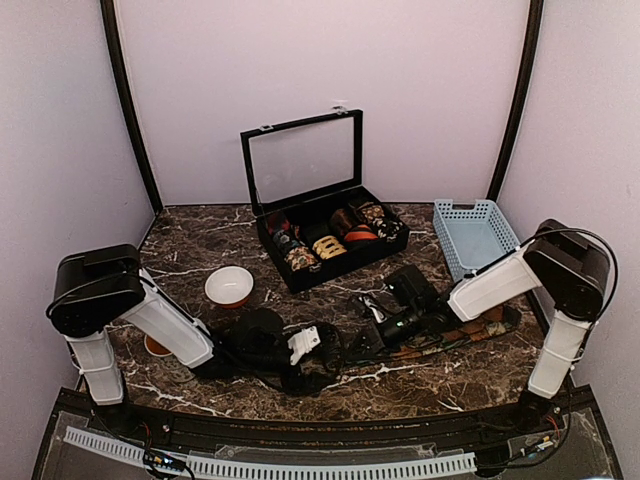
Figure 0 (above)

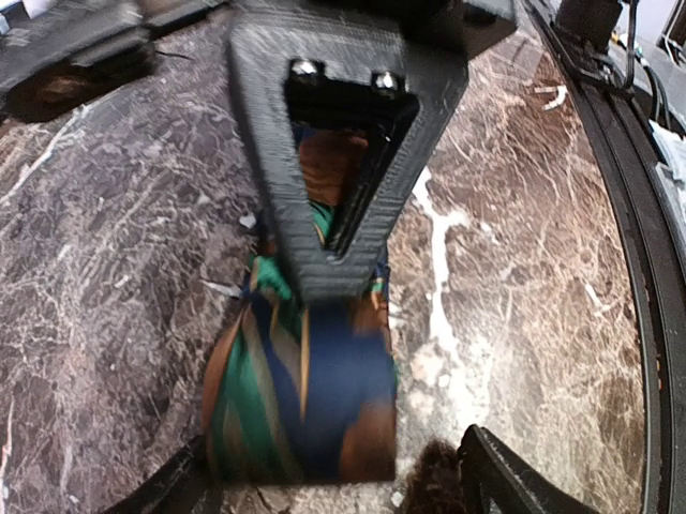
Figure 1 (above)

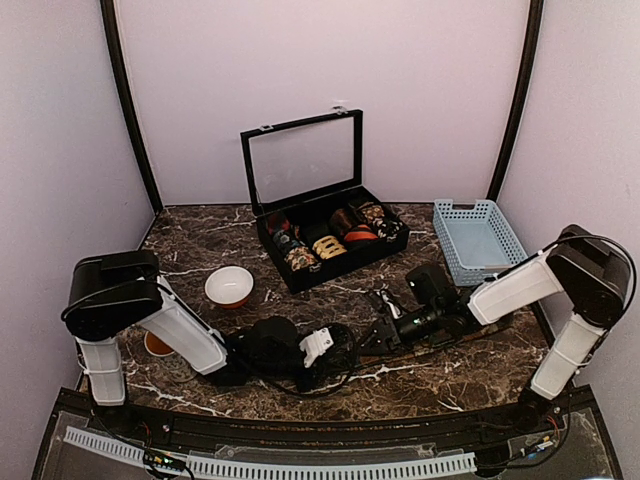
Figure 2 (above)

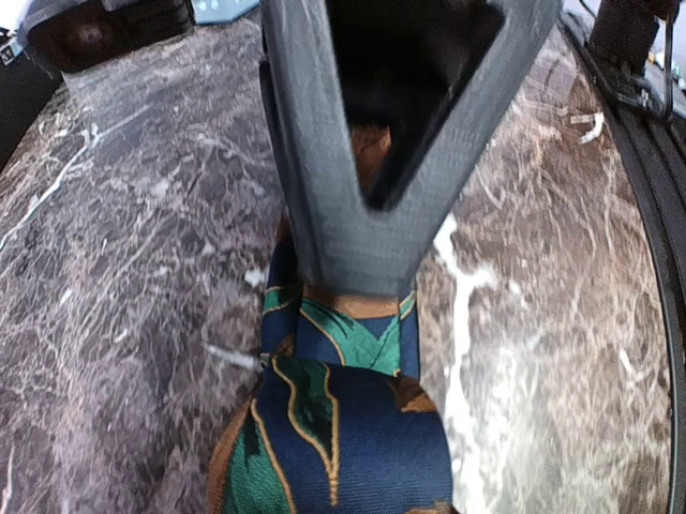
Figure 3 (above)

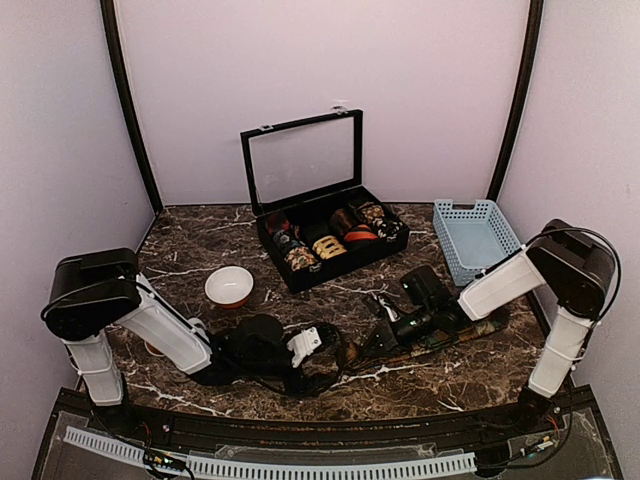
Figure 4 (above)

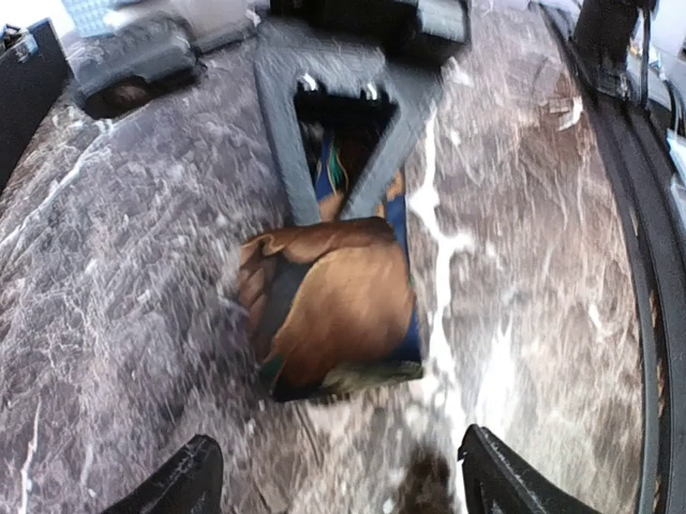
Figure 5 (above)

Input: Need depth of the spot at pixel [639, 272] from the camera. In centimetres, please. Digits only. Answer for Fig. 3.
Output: 12.9
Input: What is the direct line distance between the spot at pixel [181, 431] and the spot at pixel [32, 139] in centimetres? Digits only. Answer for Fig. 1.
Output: 22.3
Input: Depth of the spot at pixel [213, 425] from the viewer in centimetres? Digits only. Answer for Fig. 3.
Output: 10.4
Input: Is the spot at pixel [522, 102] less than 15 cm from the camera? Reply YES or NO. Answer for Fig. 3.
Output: NO
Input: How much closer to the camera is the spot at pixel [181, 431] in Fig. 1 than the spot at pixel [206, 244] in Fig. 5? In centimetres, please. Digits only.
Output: 5.7
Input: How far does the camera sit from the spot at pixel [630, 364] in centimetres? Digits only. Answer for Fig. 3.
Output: 10.6
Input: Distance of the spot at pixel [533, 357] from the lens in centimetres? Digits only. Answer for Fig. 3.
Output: 11.2
